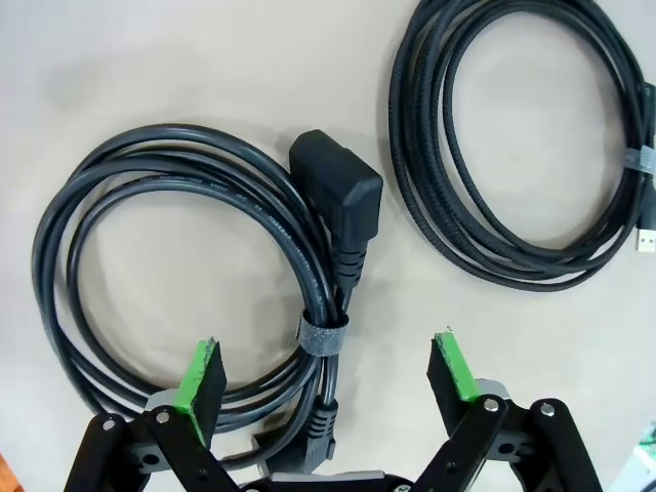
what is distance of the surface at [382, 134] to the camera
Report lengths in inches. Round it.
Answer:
6 inches
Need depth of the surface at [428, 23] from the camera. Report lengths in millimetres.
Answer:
129 millimetres
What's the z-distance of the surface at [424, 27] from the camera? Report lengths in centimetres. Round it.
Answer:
13 centimetres
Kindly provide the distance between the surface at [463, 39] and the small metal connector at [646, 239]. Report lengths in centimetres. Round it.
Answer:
14 centimetres
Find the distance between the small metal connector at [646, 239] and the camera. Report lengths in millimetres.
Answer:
147 millimetres
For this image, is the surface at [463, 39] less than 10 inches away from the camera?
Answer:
yep
